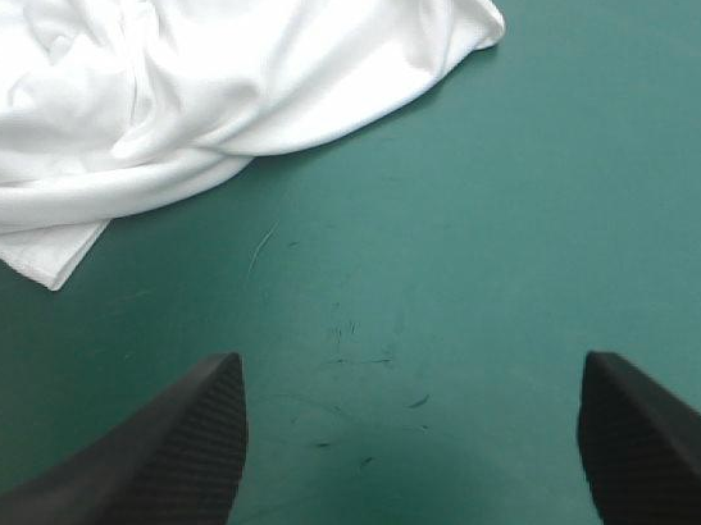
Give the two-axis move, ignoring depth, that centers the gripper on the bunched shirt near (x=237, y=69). The offset is 7.0 centimetres left and 4.3 centimetres up.
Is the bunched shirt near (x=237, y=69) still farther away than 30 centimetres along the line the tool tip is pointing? No.
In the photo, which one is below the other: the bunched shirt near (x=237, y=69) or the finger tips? The finger tips appear below the bunched shirt near (x=237, y=69) in the photo.
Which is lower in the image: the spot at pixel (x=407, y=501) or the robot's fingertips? In the image, the spot at pixel (x=407, y=501) appears lower than the robot's fingertips.
